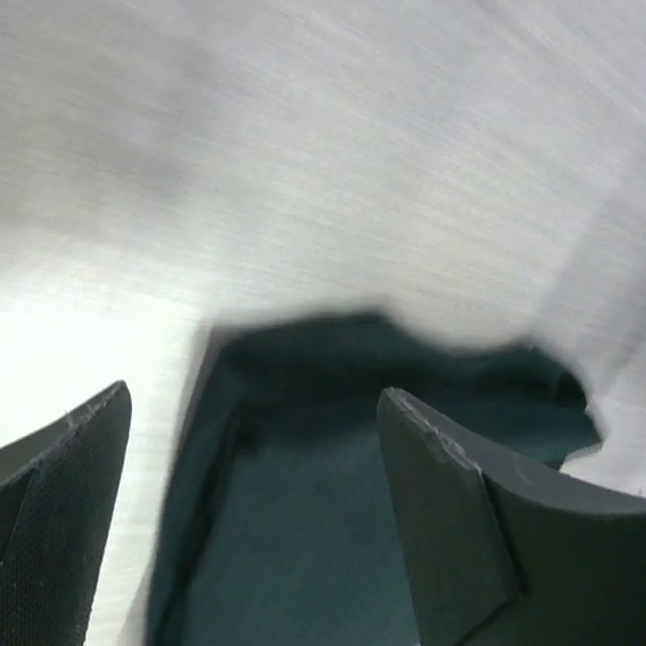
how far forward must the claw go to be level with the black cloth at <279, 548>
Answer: Roughly 0.4 inches.
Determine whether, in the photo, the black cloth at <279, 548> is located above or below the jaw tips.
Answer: Below.
